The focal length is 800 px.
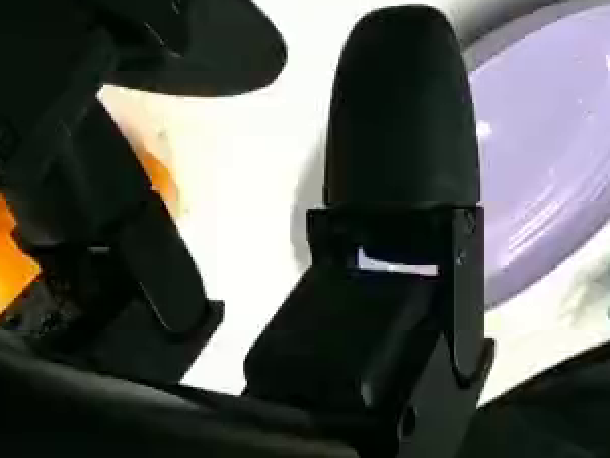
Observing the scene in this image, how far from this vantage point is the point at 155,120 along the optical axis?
25.9 centimetres

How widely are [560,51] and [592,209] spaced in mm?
122

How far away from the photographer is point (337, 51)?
275 mm

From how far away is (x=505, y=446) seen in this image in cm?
99.3

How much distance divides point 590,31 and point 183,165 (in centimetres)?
17.4

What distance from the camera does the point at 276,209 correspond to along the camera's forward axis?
1.051 feet

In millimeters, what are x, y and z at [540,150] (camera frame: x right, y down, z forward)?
(113, -38, 377)

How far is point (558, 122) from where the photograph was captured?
366mm

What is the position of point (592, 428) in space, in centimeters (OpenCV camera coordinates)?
(37.8, 26.3, 100.1)

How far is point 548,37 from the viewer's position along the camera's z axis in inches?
12.25

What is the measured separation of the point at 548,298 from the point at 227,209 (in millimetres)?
307

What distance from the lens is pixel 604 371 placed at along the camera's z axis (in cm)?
105.4

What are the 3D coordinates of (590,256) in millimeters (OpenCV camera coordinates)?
(190, 18, 513)

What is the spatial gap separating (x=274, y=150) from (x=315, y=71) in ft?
0.114

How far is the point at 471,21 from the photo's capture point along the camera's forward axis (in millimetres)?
296

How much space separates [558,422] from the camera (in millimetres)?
1010
